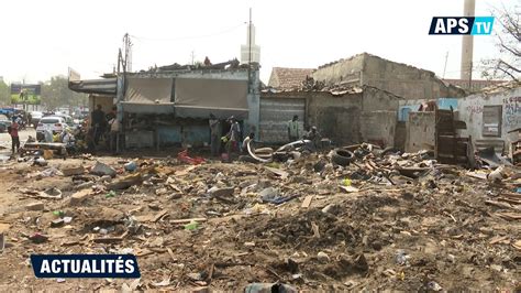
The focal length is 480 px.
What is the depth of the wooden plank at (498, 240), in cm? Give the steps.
Opposite edges: (489, 241), (507, 238)
True size ≈ 23.8 cm
Apparent size = √((507 - 489)² + (241 - 238)²) = 18 px
Distance = focal length · true size / apparent size = 480 · 23.8 / 18 = 634.7 cm
